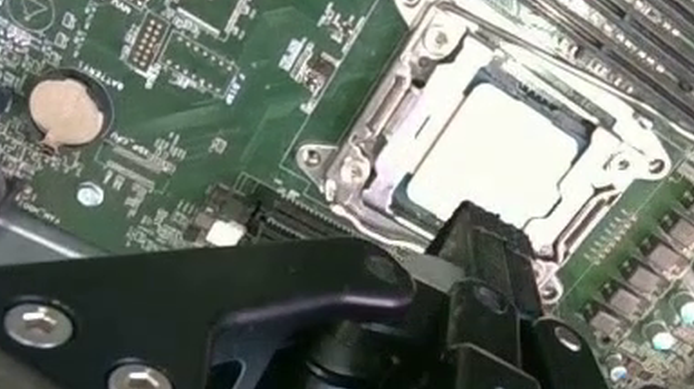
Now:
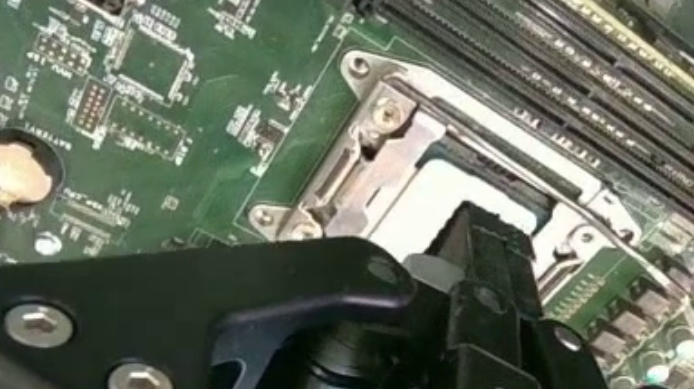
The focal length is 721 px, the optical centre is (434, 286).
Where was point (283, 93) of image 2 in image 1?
[337, 25]
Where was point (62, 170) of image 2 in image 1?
[111, 113]
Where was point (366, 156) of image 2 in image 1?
[417, 85]
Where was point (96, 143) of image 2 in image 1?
[149, 82]
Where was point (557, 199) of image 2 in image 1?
[594, 126]
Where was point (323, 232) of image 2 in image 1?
[371, 167]
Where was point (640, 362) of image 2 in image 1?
[671, 304]
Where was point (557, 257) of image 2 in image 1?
[594, 190]
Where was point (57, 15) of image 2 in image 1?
out of view
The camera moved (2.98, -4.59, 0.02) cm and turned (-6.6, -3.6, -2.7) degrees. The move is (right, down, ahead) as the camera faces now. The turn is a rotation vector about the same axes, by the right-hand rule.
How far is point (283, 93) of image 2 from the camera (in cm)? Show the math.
Match in image 1: (337, 25)
Lens distortion: small
With the camera's turn undone = (337, 25) rotated by (6.6, 3.6, 2.7) degrees = (394, -75)
Parallax in y = -75 − 93 = -168 px
Pixels from centre = -75 − 286 = -361 px
Depth = (focal length × move down − pixels from centre × move ahead) / parallax = (721 × (-4.59) − (-361) × 0.02) / (-168) = (-3309.39 − (-7.22)) / (-168) = -3302.17 / (-168) = 19.7 cm
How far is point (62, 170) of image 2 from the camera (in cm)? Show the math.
Match in image 1: (111, 113)
Lens distortion: small
With the camera's turn undone = (111, 113) rotated by (6.6, 3.6, 2.7) degrees = (164, 14)
Parallax in y = 14 − 170 = -156 px
Pixels from centre = 14 − 286 = -272 px
Depth = (focal length × move down − pixels from centre × move ahead) / parallax = (721 × (-4.59) − (-272) × 0.02) / (-156) = (-3309.39 − (-5.44)) / (-156) = -3303.95 / (-156) = 21.2 cm
